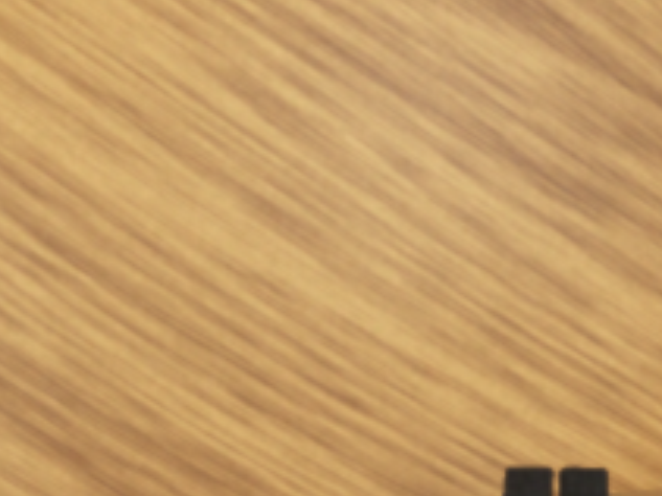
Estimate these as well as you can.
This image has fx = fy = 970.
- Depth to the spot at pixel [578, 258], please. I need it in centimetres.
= 18.2
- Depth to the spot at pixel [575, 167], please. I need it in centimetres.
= 17.7
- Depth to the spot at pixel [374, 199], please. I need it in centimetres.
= 18.1
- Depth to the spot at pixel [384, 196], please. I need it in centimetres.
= 18.0
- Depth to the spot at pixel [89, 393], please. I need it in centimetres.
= 19.3
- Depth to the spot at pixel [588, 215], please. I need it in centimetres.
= 18.0
